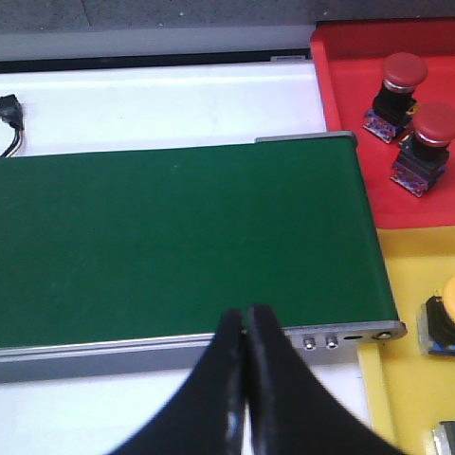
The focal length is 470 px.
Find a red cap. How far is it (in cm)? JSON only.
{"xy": [405, 70], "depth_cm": 38.8}
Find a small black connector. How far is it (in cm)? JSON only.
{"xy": [9, 109], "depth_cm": 46.2}
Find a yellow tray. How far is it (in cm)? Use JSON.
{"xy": [430, 391], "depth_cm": 32.4}
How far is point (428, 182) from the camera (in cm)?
39.0
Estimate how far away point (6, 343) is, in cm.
28.3
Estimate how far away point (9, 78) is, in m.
0.51
